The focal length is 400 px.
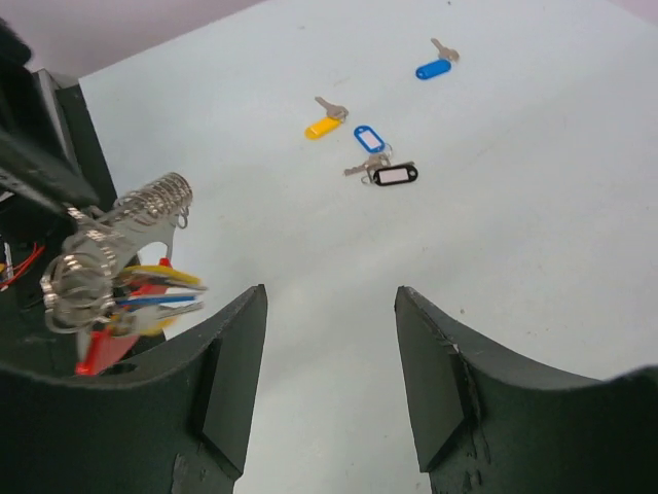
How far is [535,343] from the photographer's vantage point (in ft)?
1.101

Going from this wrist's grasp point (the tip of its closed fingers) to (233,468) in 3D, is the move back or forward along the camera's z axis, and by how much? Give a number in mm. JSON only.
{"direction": "back", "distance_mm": 49}

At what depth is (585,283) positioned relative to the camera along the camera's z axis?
0.356 metres

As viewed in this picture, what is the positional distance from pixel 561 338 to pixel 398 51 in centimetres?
41.2

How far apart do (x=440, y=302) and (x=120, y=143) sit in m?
0.439

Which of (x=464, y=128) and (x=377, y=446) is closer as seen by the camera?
(x=377, y=446)

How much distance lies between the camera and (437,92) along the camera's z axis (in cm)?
49.5

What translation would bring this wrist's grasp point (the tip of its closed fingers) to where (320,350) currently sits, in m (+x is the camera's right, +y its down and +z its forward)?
(-0.010, 0.071, 0.204)

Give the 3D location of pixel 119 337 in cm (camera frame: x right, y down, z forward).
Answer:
(-10.4, 4.2, 19.4)

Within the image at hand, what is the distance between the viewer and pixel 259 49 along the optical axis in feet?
1.884

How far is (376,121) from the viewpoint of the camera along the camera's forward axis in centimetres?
48.1

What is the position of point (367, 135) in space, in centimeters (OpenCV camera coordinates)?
(4.0, -13.3, 46.9)

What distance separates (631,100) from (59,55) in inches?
30.61

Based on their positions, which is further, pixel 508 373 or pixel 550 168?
pixel 550 168

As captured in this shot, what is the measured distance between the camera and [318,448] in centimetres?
31.5

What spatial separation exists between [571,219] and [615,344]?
12.3 cm

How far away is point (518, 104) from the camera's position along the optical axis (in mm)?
470

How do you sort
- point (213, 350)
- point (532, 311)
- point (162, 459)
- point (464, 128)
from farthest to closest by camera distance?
point (464, 128) → point (532, 311) → point (213, 350) → point (162, 459)

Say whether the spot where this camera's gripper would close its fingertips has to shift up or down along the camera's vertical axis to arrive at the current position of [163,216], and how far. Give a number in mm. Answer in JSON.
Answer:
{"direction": "up", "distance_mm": 34}

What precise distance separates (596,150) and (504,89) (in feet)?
0.428

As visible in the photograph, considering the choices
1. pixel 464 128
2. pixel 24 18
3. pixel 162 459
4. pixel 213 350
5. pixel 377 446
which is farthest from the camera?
pixel 24 18

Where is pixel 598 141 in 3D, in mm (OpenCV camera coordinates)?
(287, -117, 431)

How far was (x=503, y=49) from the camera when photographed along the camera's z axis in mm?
519

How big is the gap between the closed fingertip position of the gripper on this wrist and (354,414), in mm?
211

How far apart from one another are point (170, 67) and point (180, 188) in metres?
0.458

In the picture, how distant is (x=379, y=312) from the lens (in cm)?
36.5
